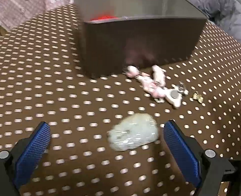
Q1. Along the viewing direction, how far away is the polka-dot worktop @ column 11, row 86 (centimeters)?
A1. Close to 14.1 cm.

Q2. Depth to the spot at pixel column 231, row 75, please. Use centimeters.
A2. Around 18.8 cm.

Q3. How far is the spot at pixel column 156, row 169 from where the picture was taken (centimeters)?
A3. 11.3 cm from the camera.

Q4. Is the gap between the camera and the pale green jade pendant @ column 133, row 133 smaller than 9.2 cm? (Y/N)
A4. N

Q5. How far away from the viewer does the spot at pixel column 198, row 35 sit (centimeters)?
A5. I'd say 15.7 cm.

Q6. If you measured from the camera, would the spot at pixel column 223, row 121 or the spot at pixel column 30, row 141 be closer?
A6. Should be the spot at pixel column 30, row 141.

